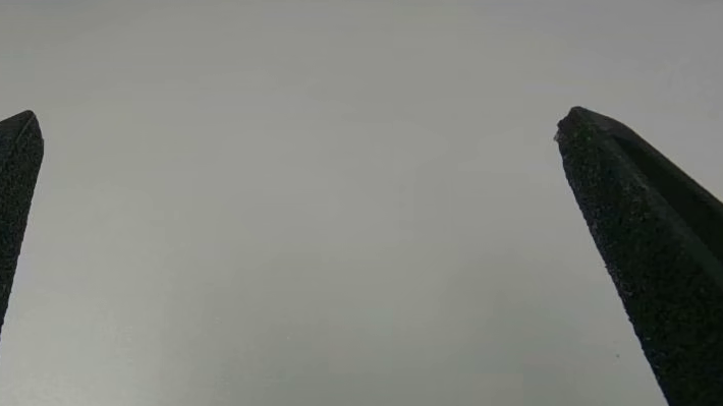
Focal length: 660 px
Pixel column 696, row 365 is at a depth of 9.2 centimeters.
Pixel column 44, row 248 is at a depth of 25.7 centimeters.
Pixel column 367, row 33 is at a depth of 38.8 centimeters.
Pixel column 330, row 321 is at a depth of 24.7 centimeters.
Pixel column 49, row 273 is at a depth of 25.0 centimeters.
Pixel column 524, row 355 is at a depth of 24.5 centimeters.
